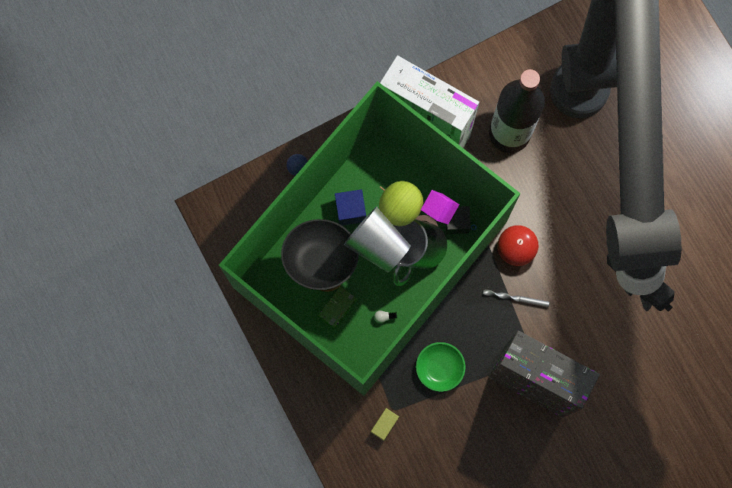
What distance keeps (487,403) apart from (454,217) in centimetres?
32.9

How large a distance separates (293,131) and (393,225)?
935mm

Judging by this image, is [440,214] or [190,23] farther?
[190,23]

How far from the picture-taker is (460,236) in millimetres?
2257

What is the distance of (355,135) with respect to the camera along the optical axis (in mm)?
2206

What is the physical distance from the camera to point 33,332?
2.931 m

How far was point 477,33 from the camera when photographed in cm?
307.3

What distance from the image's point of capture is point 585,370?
1.997 m

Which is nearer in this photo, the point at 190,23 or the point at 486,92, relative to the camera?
the point at 486,92

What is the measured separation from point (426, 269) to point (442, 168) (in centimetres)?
18.0

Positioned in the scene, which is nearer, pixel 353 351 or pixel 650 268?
pixel 650 268

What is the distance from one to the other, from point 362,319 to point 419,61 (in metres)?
1.018

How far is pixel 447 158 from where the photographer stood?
2155 mm

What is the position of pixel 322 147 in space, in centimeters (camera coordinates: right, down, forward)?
(-7.1, -15.7, 206.6)

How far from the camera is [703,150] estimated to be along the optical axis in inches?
90.16

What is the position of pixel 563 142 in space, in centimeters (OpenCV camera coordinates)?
(35.7, -18.3, 229.4)

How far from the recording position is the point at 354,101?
9.972 feet
